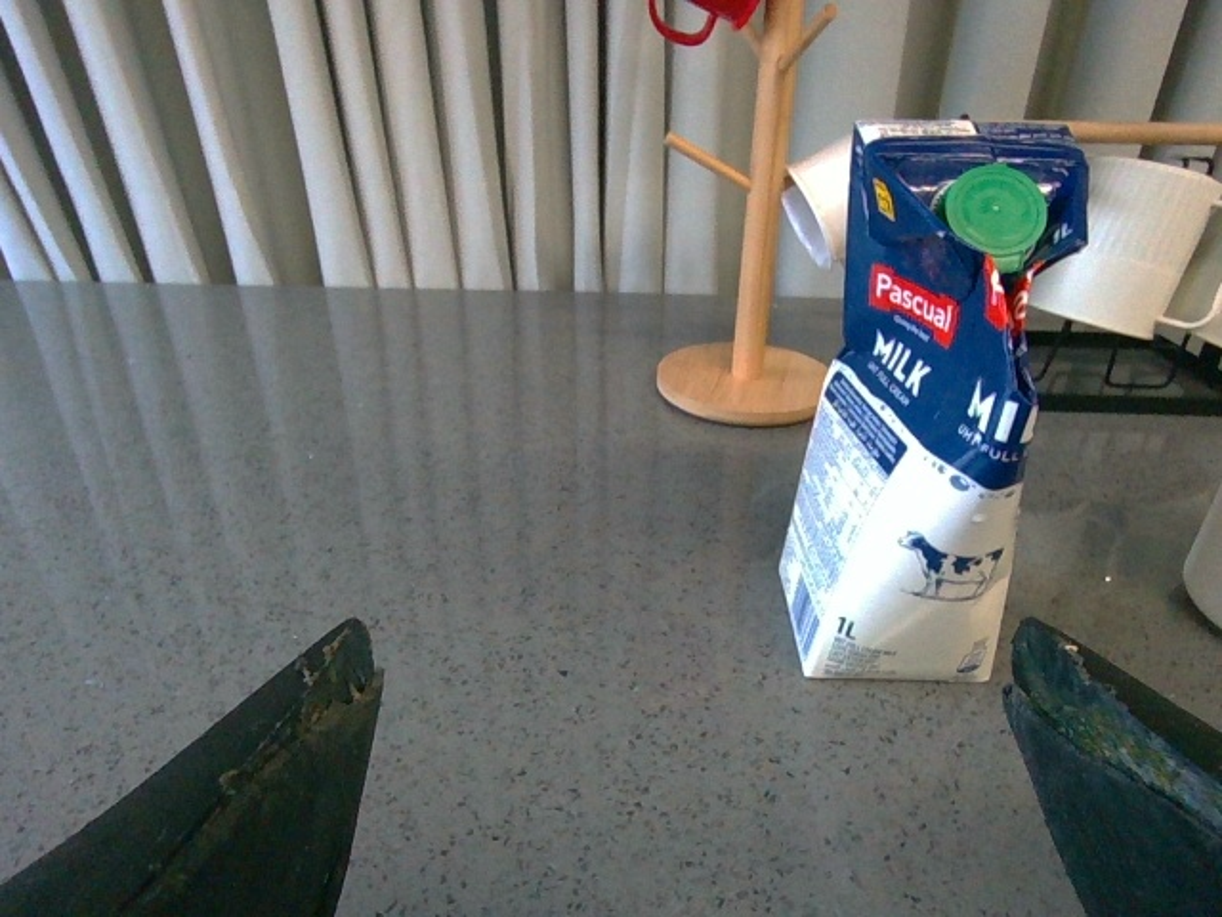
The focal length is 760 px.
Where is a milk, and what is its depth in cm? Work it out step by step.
Pixel: (927, 402)
Edge pixels: (887, 678), (980, 125)
Apparent size = sqrt((980 - 887)^2 + (678 - 125)^2) = 561 px
True size: about 19.6 cm
Distance = focal length * true size / apparent size = 760 * 19.6 / 561 = 26.6 cm
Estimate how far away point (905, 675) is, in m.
0.29
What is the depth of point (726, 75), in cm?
63.7
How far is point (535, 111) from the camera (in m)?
0.66
